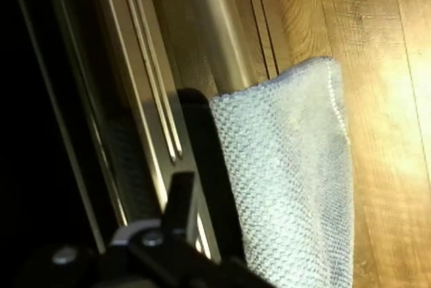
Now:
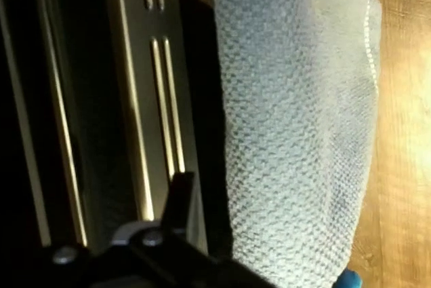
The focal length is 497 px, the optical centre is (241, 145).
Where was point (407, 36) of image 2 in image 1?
[366, 61]
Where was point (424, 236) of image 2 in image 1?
[410, 237]
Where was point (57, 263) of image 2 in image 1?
on the gripper
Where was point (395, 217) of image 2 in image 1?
[381, 224]
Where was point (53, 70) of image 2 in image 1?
hidden
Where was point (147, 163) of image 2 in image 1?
hidden
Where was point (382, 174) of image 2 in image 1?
[364, 188]
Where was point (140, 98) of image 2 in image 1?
hidden
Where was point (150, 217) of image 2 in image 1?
out of view
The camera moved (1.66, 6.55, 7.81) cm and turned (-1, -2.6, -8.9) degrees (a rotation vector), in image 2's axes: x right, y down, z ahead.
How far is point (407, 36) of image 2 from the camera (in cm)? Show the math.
Match in image 1: (366, 61)
Lens distortion: small
Without the rotation = (366, 61) rotated by (1, 2.6, 8.9) degrees = (403, 73)
Disparity in y = 73 - 36 = 37 px
Pixels from centre = 73 - 145 = -72 px
Depth = (focal length × move down - pixels from centre × move ahead) / disparity = (497 × 6.55 - (-72) × 7.81) / 37 = (3255.35 - (-562.32)) / 37 = 3817.67 / 37 = 103.2 cm
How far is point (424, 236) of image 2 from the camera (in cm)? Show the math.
Match in image 1: (410, 237)
Lens distortion: small
Without the rotation = (410, 237) rotated by (1, 2.6, 8.9) degrees = (419, 257)
Disparity in y = 257 - 236 = 21 px
Pixels from centre = 257 - 145 = 112 px
Depth = (focal length × move down - pixels from centre × move ahead) / disparity = (497 × 6.55 - 112 × 7.81) / 21 = (3255.35 - 874.72) / 21 = 2380.63 / 21 = 113.4 cm
